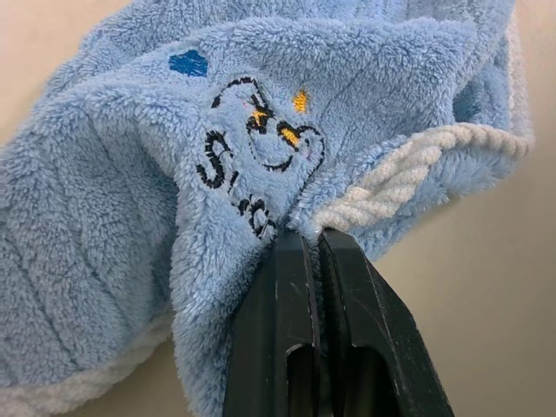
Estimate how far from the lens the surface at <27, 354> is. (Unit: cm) 7.2 cm
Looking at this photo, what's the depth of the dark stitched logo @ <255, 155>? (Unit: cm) 9.1 cm
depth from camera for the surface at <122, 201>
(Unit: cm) 7.8 cm
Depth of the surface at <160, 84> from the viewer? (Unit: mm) 85 mm
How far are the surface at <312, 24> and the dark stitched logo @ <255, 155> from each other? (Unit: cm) 4.5 cm
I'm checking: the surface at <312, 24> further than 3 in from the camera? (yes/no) yes
